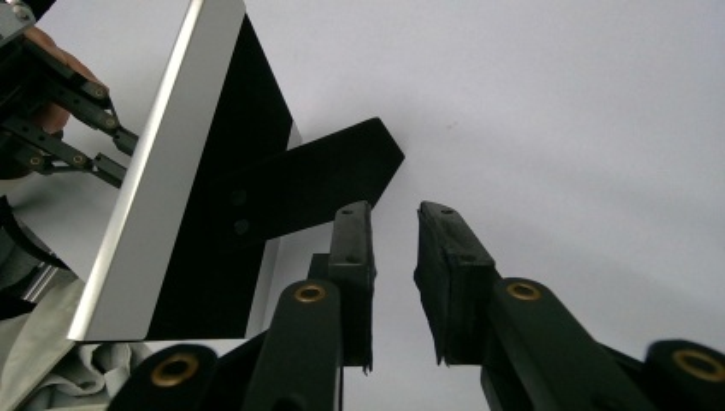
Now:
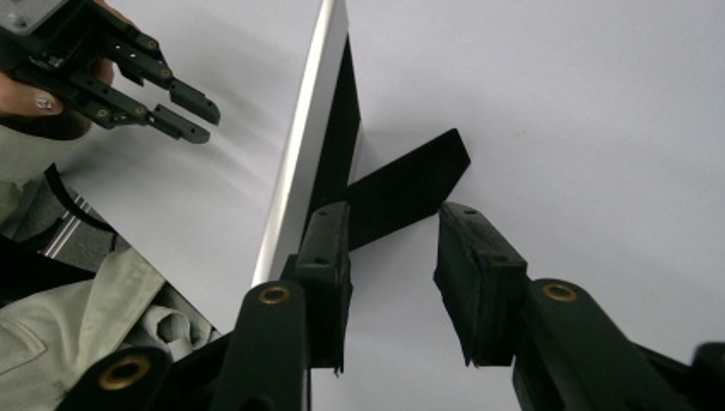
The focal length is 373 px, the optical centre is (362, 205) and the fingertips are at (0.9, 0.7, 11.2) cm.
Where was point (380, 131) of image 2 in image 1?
[317, 133]
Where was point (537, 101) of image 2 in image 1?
[468, 94]
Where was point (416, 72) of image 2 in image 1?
[352, 77]
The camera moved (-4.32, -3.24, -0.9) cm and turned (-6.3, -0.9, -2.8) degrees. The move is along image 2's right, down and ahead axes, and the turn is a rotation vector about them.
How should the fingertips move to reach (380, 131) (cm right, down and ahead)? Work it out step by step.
Match in image 1: (317, 133)
Lens distortion: small
Without the rotation = (317, 133) rotated by (6.3, 0.9, 2.8) degrees = (326, 87)
Disparity in x = 326 − 380 = -54 px
Pixels from centre = 326 − 362 = -36 px
Depth = (focal length × move right − pixels from centre × move ahead) / disparity = (373 × (-4.32) − (-36) × (-0.9)) / (-54) = (-1611.36 − 32.4) / (-54) = -1643.76 / (-54) = 30.4 cm
Right of the camera = (x − centre x) × depth / focal length = (380 − 362) × 30.4 / 373 = 1.5 cm
Down from the camera = (y − centre y) × depth / focal length = (131 − 205) × 30.4 / 373 = -6.0 cm
From the fingertips = (right, down, depth) − fingertips = (1.5, -6.0, 30.4) − (0.9, 0.7, 11.2) = (0.6, -6.7, 19.2) cm
Between the fingers? no
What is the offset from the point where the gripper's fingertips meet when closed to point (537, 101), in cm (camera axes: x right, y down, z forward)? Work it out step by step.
Match in image 1: (468, 94)
Lens distortion: small
Without the rotation = (468, 94) rotated by (6.3, 0.9, 2.8) degrees = (485, 53)
Disparity in x = 485 − 537 = -52 px
Pixels from centre = 485 − 362 = 123 px
Depth = (focal length × move right − pixels from centre × move ahead) / disparity = (373 × (-4.32) − 123 × (-0.9)) / (-52) = (-1611.36 − (-110.7)) / (-52) = -1500.66 / (-52) = 28.9 cm
Right of the camera ≈ 13.7 cm
Down from the camera ≈ -8.0 cm
From the fingertips = (right, down, depth) − fingertips = (13.7, -8.0, 28.9) − (0.9, 0.7, 11.2) = (12.8, -8.7, 17.7) cm
Between the fingers? no
